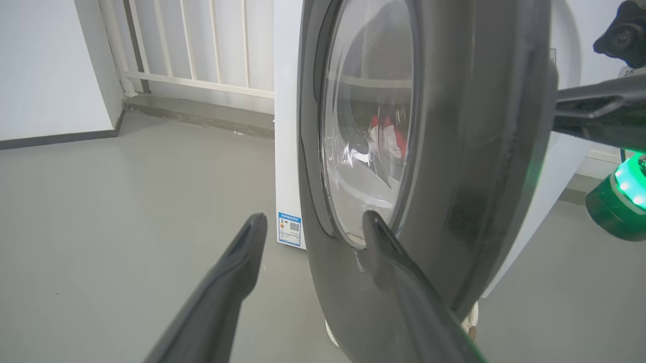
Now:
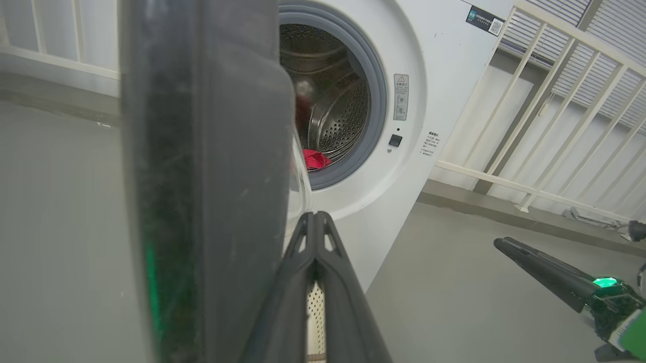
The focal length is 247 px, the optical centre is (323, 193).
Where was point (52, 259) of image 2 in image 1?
[218, 237]
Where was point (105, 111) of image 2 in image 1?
[239, 122]
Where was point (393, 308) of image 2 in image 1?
[521, 314]
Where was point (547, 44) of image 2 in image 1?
out of view
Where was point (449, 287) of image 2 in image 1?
[592, 298]
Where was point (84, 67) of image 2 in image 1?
[223, 87]
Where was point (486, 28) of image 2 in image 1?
out of view
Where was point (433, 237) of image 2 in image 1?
[568, 239]
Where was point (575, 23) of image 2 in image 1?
out of view
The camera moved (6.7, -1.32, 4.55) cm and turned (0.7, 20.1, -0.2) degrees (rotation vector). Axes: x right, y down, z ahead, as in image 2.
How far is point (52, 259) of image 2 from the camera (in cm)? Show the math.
Match in image 1: (218, 237)
Lens distortion: too large to triangulate
Depth by eye ≈ 49.1 cm
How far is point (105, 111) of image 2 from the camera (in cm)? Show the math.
Match in image 1: (239, 122)
Lens distortion: too large to triangulate
Depth by eye ≈ 95.3 cm
